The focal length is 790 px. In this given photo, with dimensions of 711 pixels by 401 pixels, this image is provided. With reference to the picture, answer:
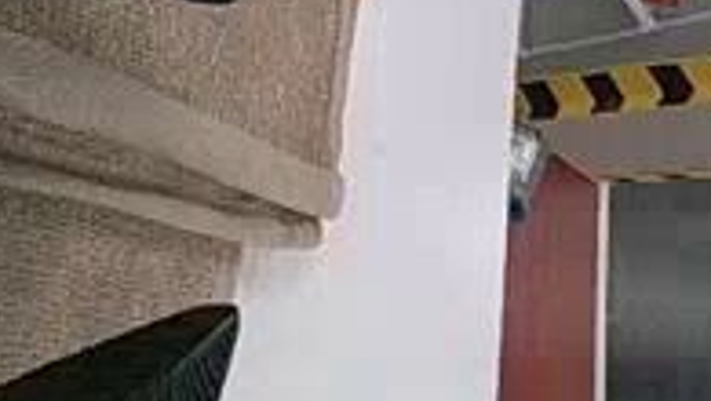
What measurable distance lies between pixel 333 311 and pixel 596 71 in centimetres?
190.2

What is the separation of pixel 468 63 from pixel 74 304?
0.232 metres

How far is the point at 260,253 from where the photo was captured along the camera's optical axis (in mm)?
272

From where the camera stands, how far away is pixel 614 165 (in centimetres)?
253.7

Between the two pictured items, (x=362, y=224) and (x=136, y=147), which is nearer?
(x=136, y=147)

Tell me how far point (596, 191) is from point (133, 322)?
2.848 metres

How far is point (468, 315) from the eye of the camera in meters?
0.372

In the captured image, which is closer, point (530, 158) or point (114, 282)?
point (114, 282)

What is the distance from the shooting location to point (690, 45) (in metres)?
1.886

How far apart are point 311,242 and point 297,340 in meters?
0.041

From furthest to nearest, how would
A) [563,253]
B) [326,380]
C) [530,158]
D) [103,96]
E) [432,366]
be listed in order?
[563,253]
[530,158]
[432,366]
[326,380]
[103,96]

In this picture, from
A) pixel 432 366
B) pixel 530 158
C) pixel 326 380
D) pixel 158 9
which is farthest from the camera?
pixel 530 158

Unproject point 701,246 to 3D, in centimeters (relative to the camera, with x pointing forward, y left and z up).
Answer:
(426.9, -196.9, -27.2)

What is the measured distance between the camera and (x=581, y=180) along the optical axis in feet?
9.165

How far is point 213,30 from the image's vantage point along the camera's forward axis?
24.4 centimetres

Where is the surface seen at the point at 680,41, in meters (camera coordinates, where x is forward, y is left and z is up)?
(1.902, -0.828, 0.407)

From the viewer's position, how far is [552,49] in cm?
210.6

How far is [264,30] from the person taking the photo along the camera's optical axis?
0.260m

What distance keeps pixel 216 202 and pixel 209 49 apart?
4.7 centimetres

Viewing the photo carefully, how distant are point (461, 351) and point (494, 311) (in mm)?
36

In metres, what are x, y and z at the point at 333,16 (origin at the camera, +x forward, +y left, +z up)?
(0.287, 0.007, 0.066)

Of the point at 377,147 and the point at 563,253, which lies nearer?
the point at 377,147

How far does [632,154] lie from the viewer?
2401 mm
